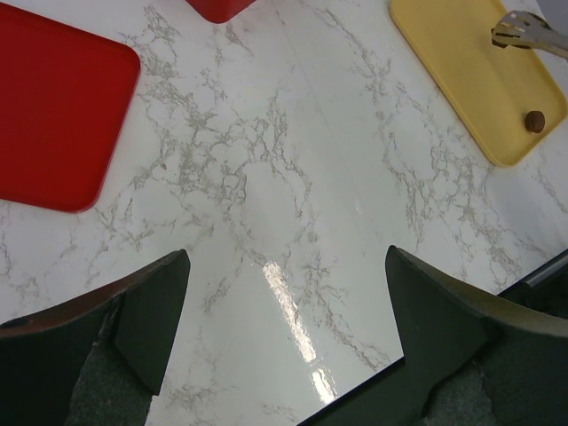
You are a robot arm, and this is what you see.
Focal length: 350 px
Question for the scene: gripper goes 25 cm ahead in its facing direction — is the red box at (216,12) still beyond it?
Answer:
Yep.
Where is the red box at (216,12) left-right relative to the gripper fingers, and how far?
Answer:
Left 8.1 cm.
